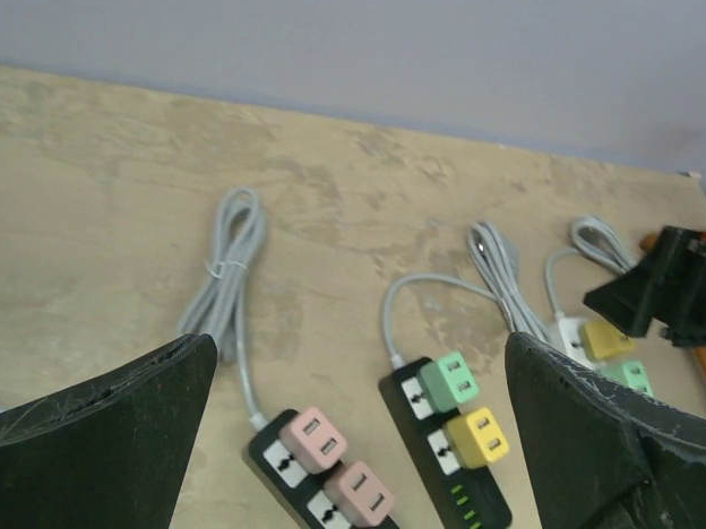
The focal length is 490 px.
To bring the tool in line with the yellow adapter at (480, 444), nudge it right.
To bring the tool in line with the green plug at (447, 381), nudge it right.
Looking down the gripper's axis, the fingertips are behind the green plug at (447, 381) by eleven centimetres.
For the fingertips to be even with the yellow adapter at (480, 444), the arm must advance seven centimetres.
